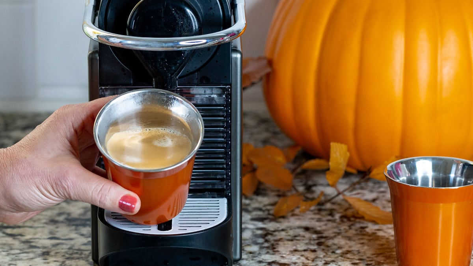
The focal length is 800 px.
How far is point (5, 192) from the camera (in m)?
0.54
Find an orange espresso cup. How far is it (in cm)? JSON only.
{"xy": [150, 149], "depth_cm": 49.4}
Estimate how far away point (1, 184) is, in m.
0.53
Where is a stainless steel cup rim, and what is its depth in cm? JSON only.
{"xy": [150, 91], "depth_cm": 50.8}
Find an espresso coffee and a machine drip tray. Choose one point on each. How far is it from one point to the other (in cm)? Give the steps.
Espresso coffee: pixel (149, 139), depth ≈ 50.3 cm
Machine drip tray: pixel (183, 220), depth ≈ 55.1 cm
Offset across the image ≈ 5.9 cm
Depth offset = 55.1 - 50.3 = 4.8 cm
Total distance = √(offset across the image² + depth offset²) = √(5.9² + 4.8²) = 7.6 cm
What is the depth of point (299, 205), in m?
0.70
